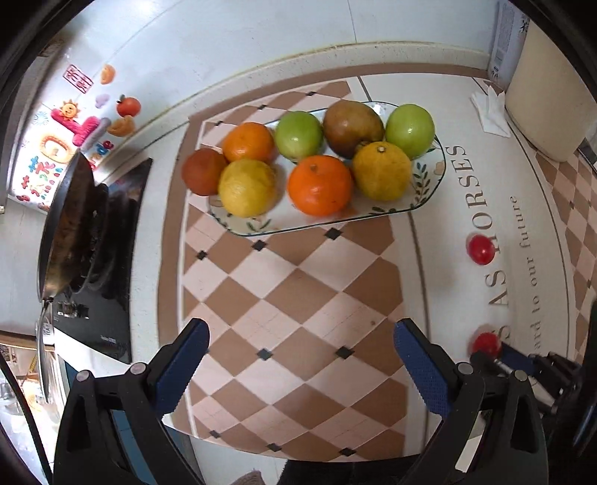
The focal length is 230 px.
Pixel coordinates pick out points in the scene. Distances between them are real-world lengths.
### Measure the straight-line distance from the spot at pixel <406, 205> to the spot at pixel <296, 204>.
~103 mm

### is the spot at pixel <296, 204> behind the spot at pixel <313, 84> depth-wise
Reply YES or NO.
NO

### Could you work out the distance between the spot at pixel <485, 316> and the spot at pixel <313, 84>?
~403 mm

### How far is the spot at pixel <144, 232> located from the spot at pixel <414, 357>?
~407 mm

